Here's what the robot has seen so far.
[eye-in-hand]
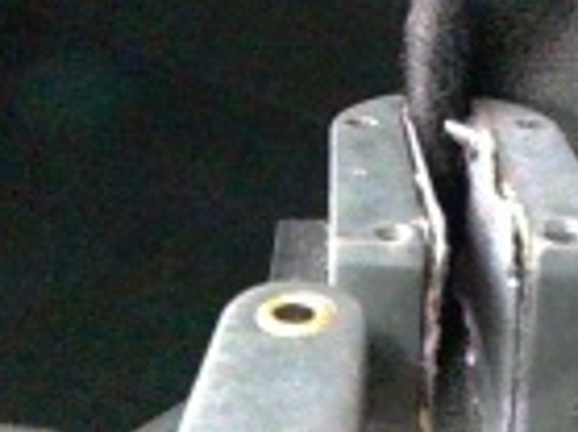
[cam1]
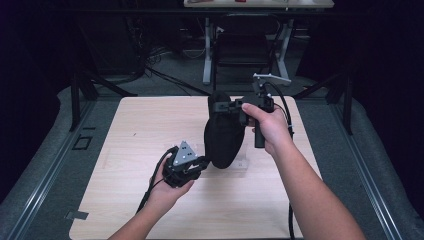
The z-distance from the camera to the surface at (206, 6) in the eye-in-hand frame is 4 ft.
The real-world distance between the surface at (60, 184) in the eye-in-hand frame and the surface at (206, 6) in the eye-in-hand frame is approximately 1 ft.
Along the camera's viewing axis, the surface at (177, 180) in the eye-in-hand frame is 4 ft out.
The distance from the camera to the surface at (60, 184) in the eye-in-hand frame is 4 ft.
